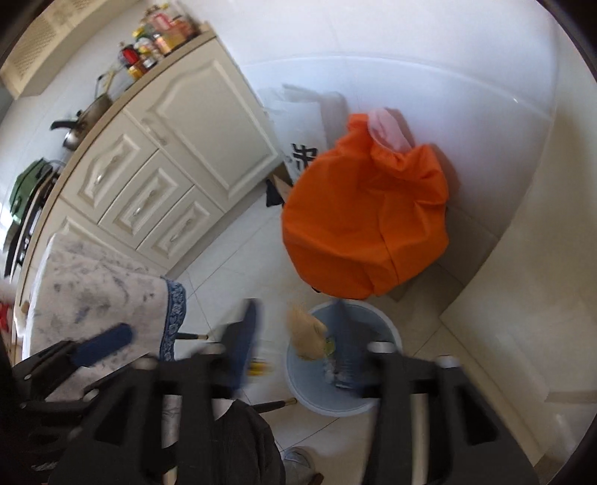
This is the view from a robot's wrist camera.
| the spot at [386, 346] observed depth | 8 centimetres |
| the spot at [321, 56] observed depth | 36 centimetres |
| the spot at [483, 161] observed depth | 26 centimetres |
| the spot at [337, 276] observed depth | 45 centimetres |
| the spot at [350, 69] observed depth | 34 centimetres |
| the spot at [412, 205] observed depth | 37 centimetres |
